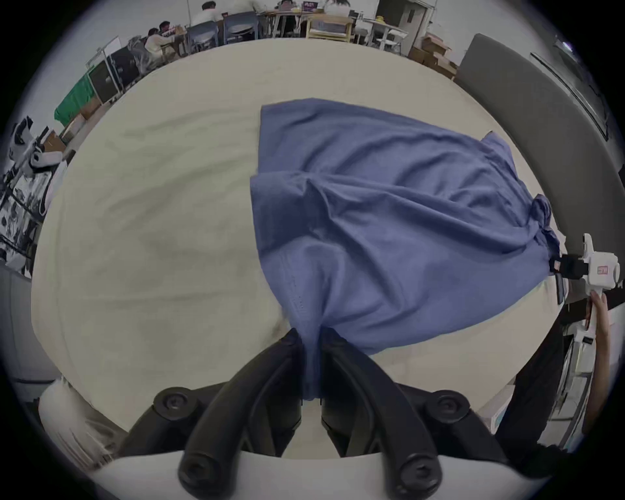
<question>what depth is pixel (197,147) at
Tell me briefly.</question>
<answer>Maybe 18.9 cm.</answer>
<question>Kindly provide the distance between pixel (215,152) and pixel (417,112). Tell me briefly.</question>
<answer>approx 39.0 cm</answer>
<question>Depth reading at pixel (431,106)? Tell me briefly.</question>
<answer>Close to 30.6 cm.</answer>
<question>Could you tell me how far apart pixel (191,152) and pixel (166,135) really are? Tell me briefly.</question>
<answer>It comes to 9.8 cm.</answer>
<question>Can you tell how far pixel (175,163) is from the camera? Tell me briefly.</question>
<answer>18.0 cm, roughly.</answer>
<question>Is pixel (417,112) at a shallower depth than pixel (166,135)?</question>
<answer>Nope</answer>
